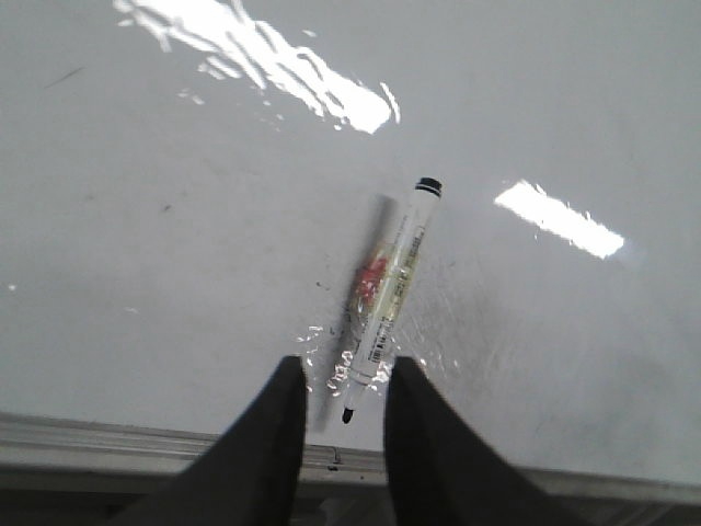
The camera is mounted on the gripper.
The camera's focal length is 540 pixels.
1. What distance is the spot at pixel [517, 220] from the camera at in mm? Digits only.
388
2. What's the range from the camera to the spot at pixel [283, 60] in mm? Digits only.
280
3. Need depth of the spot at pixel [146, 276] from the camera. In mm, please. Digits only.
242
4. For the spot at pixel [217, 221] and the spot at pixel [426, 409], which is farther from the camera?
spot at pixel [217, 221]
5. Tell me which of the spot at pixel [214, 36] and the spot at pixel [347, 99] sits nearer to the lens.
spot at pixel [214, 36]
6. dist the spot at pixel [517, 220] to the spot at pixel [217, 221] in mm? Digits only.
223
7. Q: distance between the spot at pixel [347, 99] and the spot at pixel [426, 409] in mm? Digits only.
238
